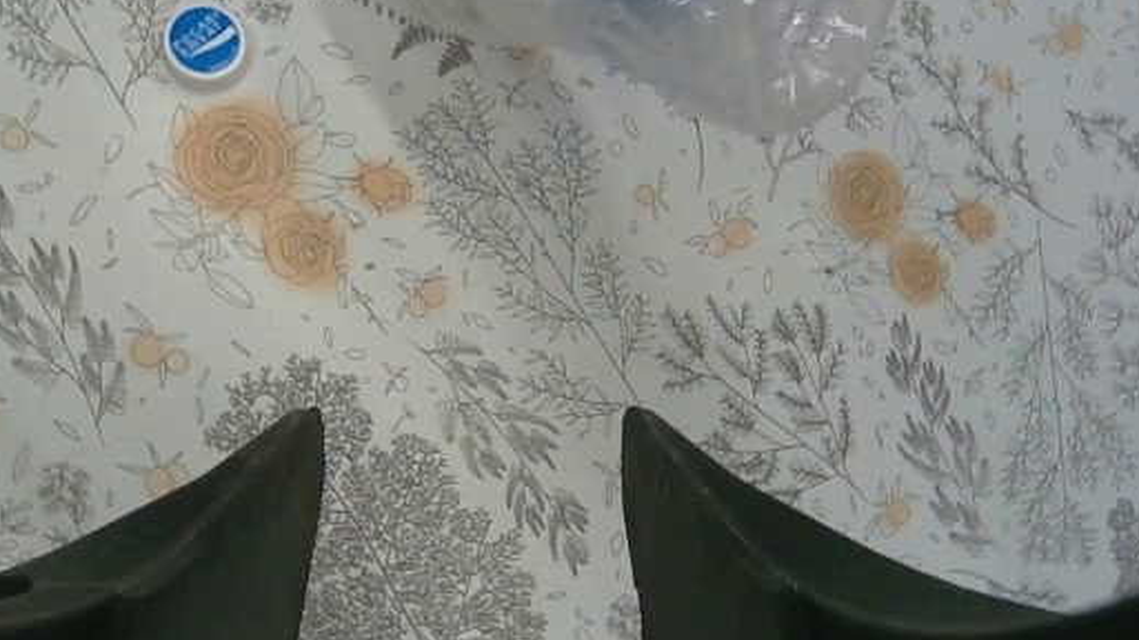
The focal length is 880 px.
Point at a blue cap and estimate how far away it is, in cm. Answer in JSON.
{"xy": [203, 32], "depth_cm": 31.2}
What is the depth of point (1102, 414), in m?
0.40
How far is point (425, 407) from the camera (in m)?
0.33
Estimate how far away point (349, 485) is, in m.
0.33
